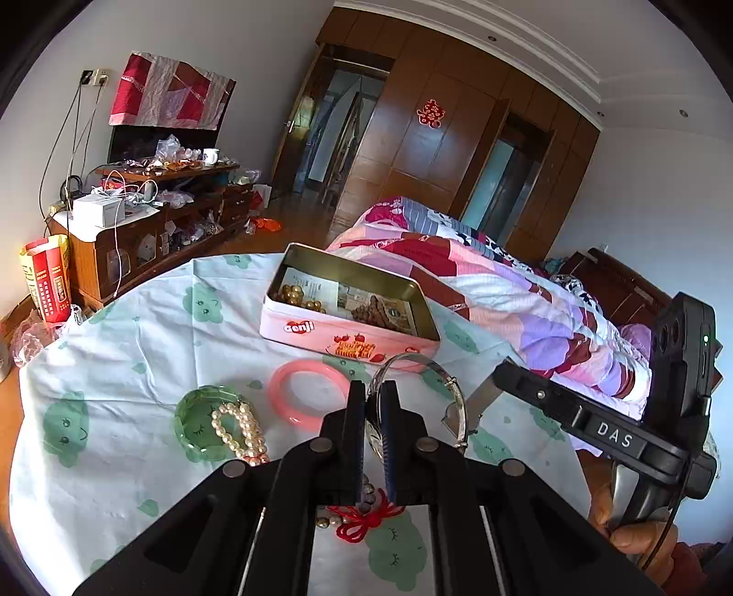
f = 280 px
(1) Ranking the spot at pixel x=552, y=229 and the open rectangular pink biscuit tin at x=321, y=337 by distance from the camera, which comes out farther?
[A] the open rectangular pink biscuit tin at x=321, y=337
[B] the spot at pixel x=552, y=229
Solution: B
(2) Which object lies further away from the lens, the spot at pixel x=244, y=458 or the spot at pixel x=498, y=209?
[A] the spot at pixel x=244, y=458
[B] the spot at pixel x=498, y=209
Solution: B
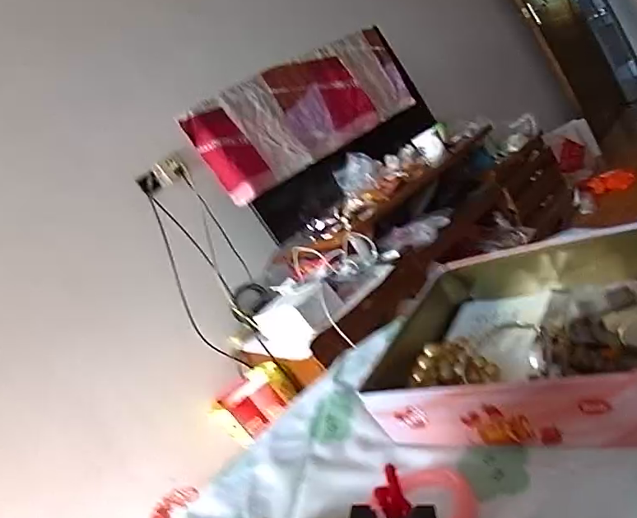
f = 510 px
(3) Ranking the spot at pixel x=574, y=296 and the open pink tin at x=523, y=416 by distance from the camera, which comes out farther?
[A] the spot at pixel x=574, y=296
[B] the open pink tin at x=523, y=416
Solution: A
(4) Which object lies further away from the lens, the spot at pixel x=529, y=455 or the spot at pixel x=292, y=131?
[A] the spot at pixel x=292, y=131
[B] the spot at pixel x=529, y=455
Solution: A
